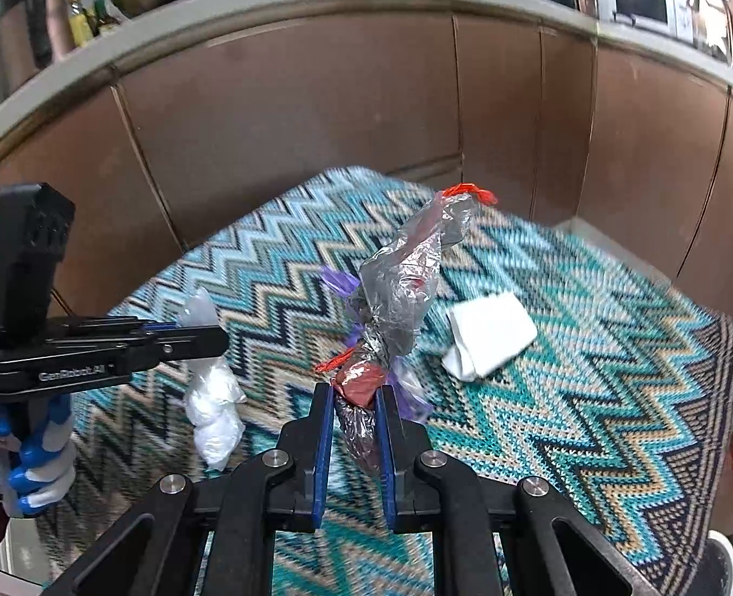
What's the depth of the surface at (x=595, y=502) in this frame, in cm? About 13.9 centimetres
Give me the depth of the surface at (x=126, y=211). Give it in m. About 0.395 metres
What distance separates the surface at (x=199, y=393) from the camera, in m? About 0.176 metres
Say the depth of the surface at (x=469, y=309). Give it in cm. About 23.2 centimetres
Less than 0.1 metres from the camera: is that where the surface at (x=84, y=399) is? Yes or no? No
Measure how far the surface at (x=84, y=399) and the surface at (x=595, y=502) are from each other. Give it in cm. About 43.8 centimetres
